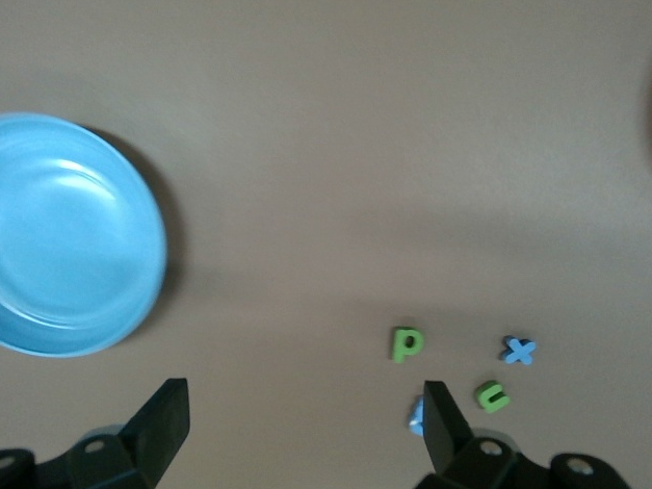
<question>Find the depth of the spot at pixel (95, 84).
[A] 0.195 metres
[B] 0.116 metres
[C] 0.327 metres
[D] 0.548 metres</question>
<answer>C</answer>
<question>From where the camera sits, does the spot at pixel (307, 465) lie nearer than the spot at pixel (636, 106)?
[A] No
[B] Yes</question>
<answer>A</answer>
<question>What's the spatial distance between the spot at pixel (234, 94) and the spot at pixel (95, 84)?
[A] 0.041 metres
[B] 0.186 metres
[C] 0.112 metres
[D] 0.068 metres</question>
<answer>C</answer>
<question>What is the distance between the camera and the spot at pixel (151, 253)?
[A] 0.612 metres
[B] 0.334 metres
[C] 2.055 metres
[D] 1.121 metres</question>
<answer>B</answer>
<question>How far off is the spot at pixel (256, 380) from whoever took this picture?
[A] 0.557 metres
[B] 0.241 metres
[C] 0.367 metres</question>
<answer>C</answer>
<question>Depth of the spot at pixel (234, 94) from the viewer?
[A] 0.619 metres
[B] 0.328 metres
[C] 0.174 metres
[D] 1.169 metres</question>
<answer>B</answer>
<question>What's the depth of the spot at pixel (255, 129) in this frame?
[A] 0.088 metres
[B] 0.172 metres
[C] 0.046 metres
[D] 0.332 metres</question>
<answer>D</answer>
